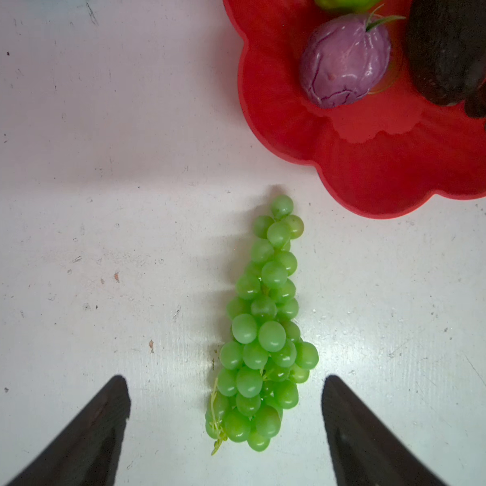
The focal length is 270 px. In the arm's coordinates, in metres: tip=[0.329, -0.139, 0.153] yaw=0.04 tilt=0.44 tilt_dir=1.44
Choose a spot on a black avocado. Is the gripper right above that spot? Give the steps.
Black avocado: pixel (453, 29)
Going straight down, the gripper lands at: (210, 295)
Offset right in the picture ≈ 0.165 m
Offset up in the picture ≈ 0.181 m
Picture right, in the arm's axes = (cos(yaw), sin(yaw)) = (cos(0.04), sin(0.04)) = (0.999, 0.040)
Picture up, in the arm's axes = (-sin(yaw), cos(yaw)) = (-0.040, 0.999)
Move = offset right * picture right + offset up * picture up = 0.165 * (0.999, 0.040) + 0.181 * (-0.040, 0.999) = (0.158, 0.187) m
Goal = tip + move = (0.329, -0.139) + (0.158, 0.187) = (0.487, 0.048) m
Distance to move = sqrt(0.158^2 + 0.187^2) = 0.245 m
Lined up (within 0.02 m)? 0.245 >= 0.02, so no
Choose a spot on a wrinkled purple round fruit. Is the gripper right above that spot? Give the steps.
Wrinkled purple round fruit: pixel (345, 59)
Going straight down, the gripper lands at: (210, 295)
Offset right in the picture ≈ 0.087 m
Offset up in the picture ≈ 0.158 m
Picture right, in the arm's axes = (cos(yaw), sin(yaw)) = (cos(0.04), sin(0.04)) = (0.999, 0.040)
Picture up, in the arm's axes = (-sin(yaw), cos(yaw)) = (-0.040, 0.999)
Move = offset right * picture right + offset up * picture up = 0.087 * (0.999, 0.040) + 0.158 * (-0.040, 0.999) = (0.081, 0.161) m
Goal = tip + move = (0.329, -0.139) + (0.081, 0.161) = (0.410, 0.022) m
Distance to move = sqrt(0.081^2 + 0.161^2) = 0.180 m
Lined up (within 0.02 m)? 0.180 >= 0.02, so no
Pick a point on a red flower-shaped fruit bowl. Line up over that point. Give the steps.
Red flower-shaped fruit bowl: pixel (393, 149)
Going straight down, the gripper lands at: (210, 295)
Offset right in the picture ≈ 0.154 m
Offset up in the picture ≈ 0.115 m
Picture right, in the arm's axes = (cos(yaw), sin(yaw)) = (cos(0.04), sin(0.04)) = (0.999, 0.040)
Picture up, in the arm's axes = (-sin(yaw), cos(yaw)) = (-0.040, 0.999)
Move = offset right * picture right + offset up * picture up = 0.154 * (0.999, 0.040) + 0.115 * (-0.040, 0.999) = (0.149, 0.121) m
Goal = tip + move = (0.329, -0.139) + (0.149, 0.121) = (0.478, -0.018) m
Distance to move = sqrt(0.149^2 + 0.121^2) = 0.192 m
Lined up already (within 0.02 m)? 0.192 >= 0.02, so no
